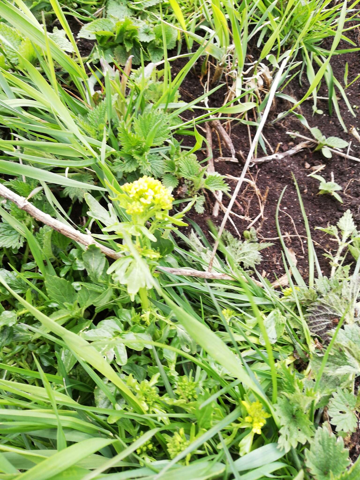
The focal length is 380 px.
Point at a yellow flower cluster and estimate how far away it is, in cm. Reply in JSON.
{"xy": [147, 195], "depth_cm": 26.0}
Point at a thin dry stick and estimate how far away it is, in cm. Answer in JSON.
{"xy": [248, 159], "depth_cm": 34.6}
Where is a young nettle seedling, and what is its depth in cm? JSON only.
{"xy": [327, 142], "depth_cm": 44.0}
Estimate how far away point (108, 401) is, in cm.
28.9
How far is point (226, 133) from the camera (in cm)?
43.4
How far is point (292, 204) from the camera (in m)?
0.42
